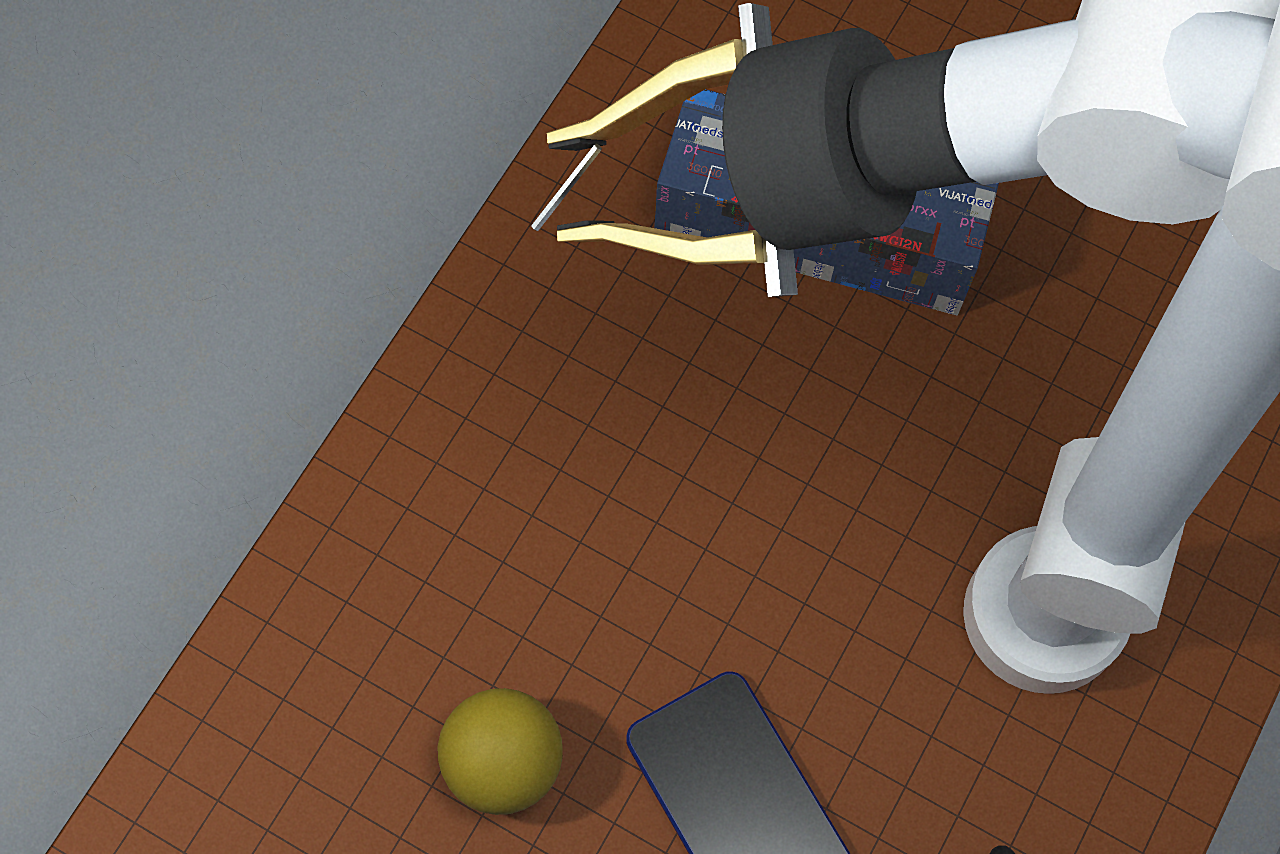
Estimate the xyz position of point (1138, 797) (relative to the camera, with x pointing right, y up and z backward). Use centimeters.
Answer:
(27.4, -20.4, -105.1)

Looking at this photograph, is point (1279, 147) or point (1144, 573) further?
point (1144, 573)

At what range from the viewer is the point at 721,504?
110.6 centimetres

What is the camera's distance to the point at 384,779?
1046 mm

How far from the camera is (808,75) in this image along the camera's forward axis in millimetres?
699

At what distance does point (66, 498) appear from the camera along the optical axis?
5.705 ft

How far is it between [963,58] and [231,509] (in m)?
1.183

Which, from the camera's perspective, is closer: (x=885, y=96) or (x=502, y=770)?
(x=885, y=96)

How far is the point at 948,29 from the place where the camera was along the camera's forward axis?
1224 millimetres

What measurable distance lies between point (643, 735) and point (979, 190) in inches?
14.49

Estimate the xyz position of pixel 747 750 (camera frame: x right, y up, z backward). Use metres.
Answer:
(0.059, -0.177, -1.047)

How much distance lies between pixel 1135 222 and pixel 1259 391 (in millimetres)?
490

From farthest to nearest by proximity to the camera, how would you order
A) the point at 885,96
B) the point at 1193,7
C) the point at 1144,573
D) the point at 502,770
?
the point at 502,770 → the point at 1144,573 → the point at 885,96 → the point at 1193,7

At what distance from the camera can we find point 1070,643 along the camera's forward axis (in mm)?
1040

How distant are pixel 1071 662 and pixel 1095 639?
19 mm

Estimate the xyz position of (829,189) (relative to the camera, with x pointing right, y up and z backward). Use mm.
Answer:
(69, 87, -700)

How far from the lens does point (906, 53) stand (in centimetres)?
121.7

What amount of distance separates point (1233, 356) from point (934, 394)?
17.79 inches

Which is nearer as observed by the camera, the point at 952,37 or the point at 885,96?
the point at 885,96

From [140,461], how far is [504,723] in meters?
0.863

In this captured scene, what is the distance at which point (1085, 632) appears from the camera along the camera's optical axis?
1.019 meters

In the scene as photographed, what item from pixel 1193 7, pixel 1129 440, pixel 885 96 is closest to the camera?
pixel 1193 7

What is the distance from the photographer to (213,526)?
1732mm
